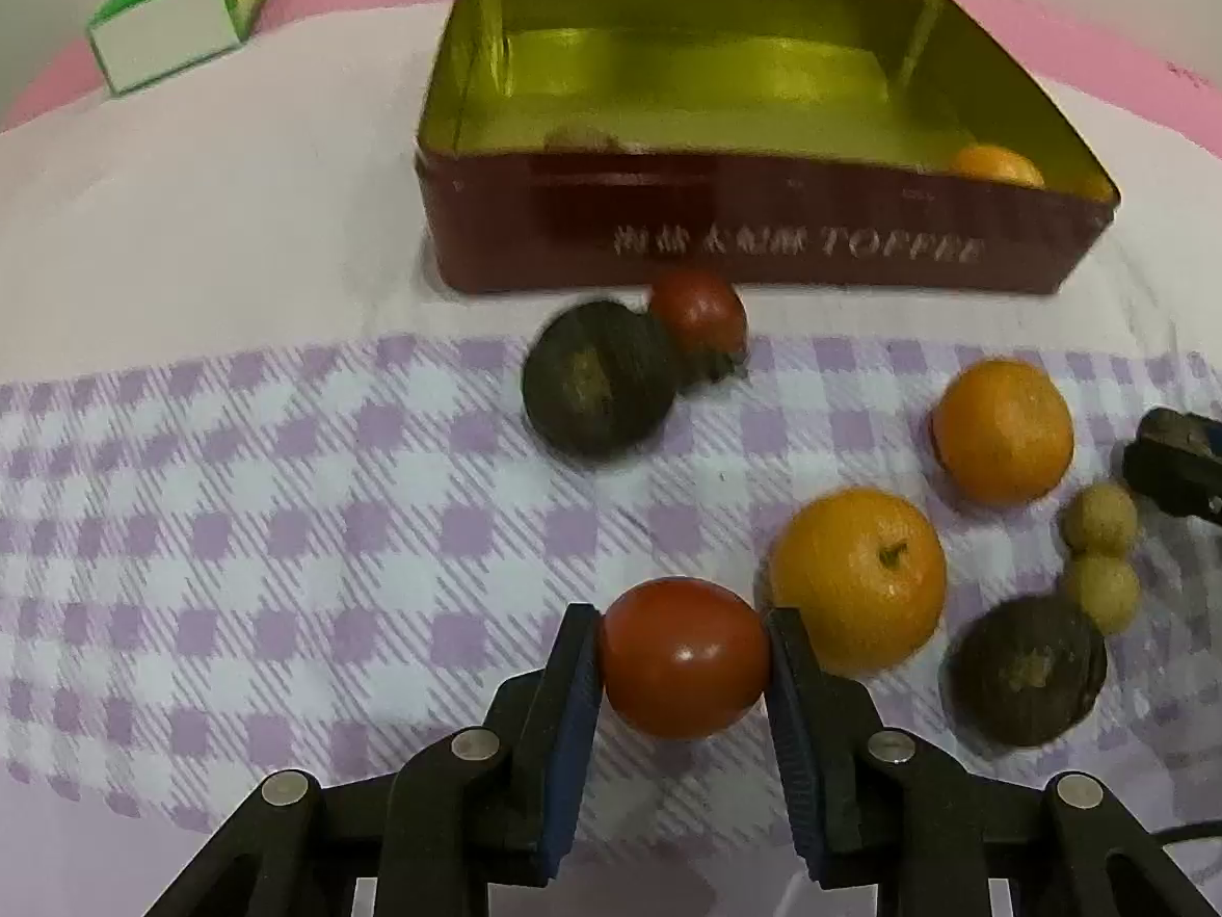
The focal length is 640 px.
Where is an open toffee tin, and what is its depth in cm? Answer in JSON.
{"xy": [761, 243], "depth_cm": 17.8}
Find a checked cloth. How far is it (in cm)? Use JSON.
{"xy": [210, 545], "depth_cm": 13.6}
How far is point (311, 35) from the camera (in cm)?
25.3
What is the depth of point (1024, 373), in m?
0.15
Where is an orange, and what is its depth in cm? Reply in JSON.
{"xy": [859, 578], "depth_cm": 12.4}
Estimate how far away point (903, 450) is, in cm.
17.4
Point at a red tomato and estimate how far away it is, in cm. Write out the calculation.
Location: (683, 656)
Opposite edges: (602, 659), (769, 659)
Size in the image = 769 − 602 = 167 px
True size ≈ 2.9 cm
Depth = focal length × true size / size in the image = 640 × 2.9 / 167 = 11.1 cm
